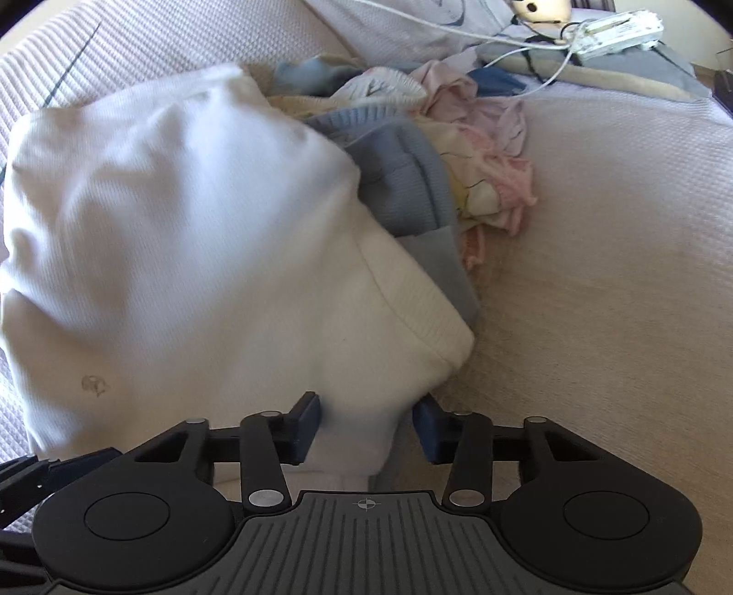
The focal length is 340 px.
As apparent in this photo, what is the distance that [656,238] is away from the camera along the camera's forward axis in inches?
6.41

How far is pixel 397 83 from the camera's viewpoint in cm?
25.2

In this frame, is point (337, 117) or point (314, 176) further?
point (337, 117)

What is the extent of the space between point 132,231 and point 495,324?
9.64 inches

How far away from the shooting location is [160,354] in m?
0.185

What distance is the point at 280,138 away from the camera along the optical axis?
0.203 metres

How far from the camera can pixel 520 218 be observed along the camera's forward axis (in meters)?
0.214

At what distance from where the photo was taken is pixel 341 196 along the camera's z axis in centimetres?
18.8

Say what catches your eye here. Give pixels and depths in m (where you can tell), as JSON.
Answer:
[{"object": "white power strip", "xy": [618, 27]}, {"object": "beige sofa seat", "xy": [618, 274], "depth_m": 0.165}]

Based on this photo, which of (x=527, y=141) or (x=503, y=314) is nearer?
(x=503, y=314)

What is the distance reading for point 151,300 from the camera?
0.192m

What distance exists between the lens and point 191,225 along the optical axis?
0.667ft

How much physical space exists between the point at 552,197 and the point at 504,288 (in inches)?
3.75

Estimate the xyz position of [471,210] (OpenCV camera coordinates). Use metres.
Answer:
(0.070, -0.072, 0.217)

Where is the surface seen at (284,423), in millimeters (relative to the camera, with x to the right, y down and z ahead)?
(-25, 31, 96)

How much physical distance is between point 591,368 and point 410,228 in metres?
0.133

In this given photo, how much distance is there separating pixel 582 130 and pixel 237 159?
12.53 inches

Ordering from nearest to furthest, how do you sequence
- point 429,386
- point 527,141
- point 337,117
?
point 429,386 < point 337,117 < point 527,141
